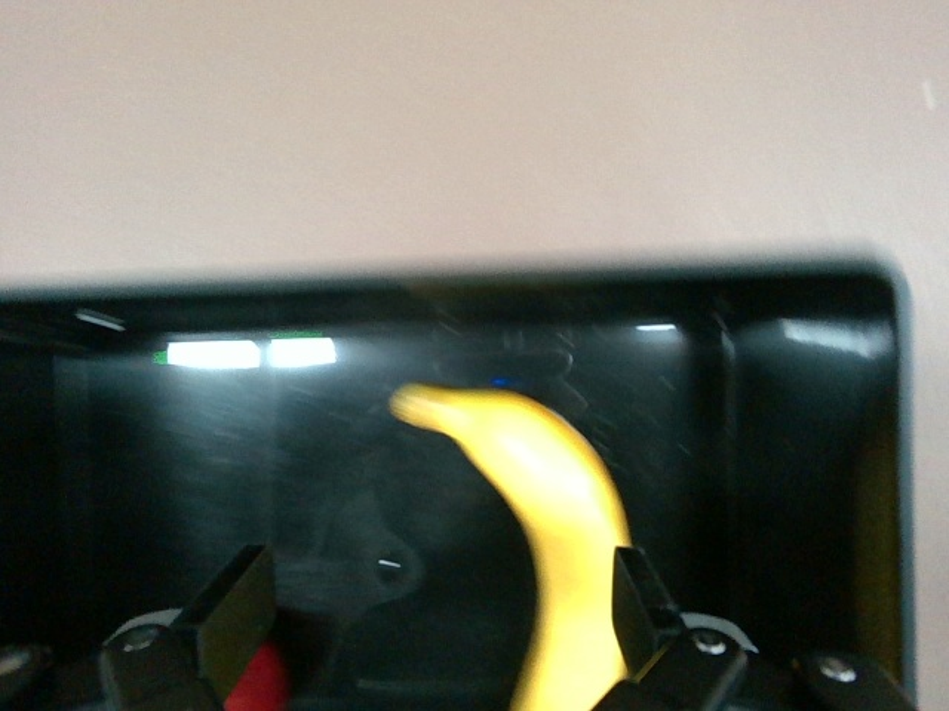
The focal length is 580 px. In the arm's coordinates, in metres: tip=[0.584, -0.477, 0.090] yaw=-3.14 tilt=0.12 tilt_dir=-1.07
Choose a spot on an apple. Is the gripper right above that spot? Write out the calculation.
Apple: at (258, 686)
Going straight down, the gripper lands at: (467, 508)
Offset right in the image ≈ -0.081 m
Offset up in the image ≈ -0.063 m
Image right, in the arm's axes = (cos(yaw), sin(yaw)) = (cos(-3.14), sin(-3.14)) = (-1.000, -0.002)
Image up, in the arm's axes = (-sin(yaw), cos(yaw)) = (0.002, -1.000)
Move = offset right * image right + offset up * image up = -0.081 * (-1.000, -0.002) + (-0.063) * (0.002, -1.000) = (0.081, 0.063) m
New position = tip + move = (0.584, -0.477) + (0.081, 0.063) = (0.665, -0.414) m
Distance to move = sqrt(0.081^2 + 0.063^2) = 0.103 m
Lined up (within 0.02 m)? 0.103 >= 0.02, so no
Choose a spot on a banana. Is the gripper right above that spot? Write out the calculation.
Banana: at (556, 519)
Going straight down, the gripper lands at: (467, 508)
Offset right in the image ≈ 0.037 m
Offset up in the image ≈ 0.002 m
Image right, in the arm's axes = (cos(yaw), sin(yaw)) = (cos(-3.14), sin(-3.14)) = (-1.000, -0.002)
Image up, in the arm's axes = (-sin(yaw), cos(yaw)) = (0.002, -1.000)
Move = offset right * image right + offset up * image up = 0.037 * (-1.000, -0.002) + 0.002 * (0.002, -1.000) = (-0.037, -0.002) m
New position = tip + move = (0.584, -0.477) + (-0.037, -0.002) = (0.547, -0.479) m
Distance to move = sqrt((-0.037)^2 + (-0.002)^2) = 0.037 m
Lined up (within 0.02 m)? 0.037 >= 0.02, so no
